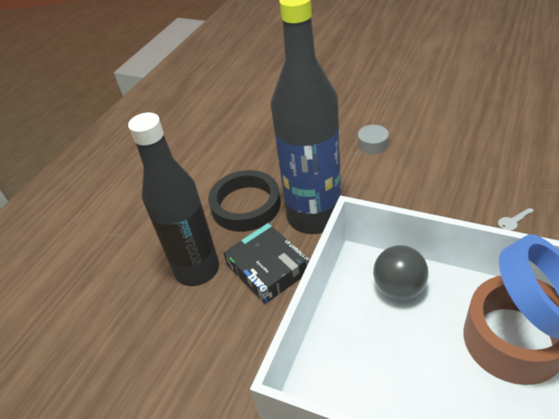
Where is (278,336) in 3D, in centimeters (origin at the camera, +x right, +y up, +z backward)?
(-0.1, -12.3, -49.6)

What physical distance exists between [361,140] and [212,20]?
580 mm

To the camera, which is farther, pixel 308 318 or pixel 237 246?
pixel 237 246

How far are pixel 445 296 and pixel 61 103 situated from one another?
97.80 inches

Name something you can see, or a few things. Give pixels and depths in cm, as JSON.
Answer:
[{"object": "box", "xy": [266, 262], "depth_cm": 62.2}, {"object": "key", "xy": [513, 221], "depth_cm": 65.7}, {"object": "ball", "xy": [400, 272], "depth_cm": 55.4}]

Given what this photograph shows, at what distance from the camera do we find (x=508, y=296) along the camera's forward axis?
55.3 cm

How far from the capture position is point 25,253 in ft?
2.35

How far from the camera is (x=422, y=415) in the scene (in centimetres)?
50.0

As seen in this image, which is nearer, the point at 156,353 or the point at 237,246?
the point at 156,353

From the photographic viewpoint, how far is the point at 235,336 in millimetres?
587

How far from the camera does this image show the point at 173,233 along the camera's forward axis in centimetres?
57.3

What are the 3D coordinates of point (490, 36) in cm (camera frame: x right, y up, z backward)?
(40.7, 33.3, -98.7)

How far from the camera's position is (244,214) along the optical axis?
689 millimetres

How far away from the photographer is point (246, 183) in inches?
29.73

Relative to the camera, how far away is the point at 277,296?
620mm

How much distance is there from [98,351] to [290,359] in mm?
228

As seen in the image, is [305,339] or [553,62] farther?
[553,62]

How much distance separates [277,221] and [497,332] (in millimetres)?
307
